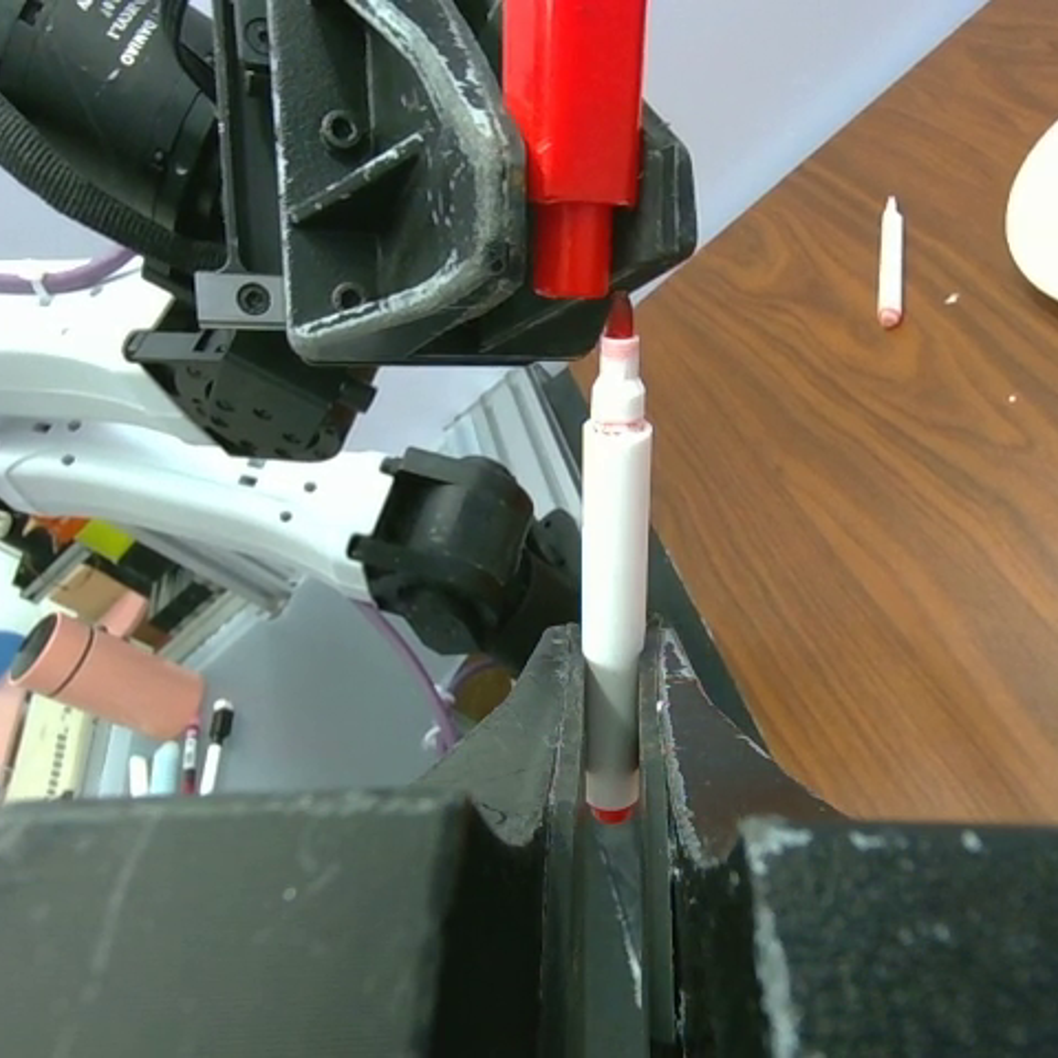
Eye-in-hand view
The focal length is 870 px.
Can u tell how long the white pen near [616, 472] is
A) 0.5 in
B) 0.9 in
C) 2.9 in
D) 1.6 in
C)
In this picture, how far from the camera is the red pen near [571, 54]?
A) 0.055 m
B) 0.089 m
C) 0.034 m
B)
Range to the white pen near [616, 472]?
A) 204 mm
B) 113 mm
B)
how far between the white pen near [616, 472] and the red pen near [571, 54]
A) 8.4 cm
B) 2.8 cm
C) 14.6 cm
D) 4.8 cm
D)
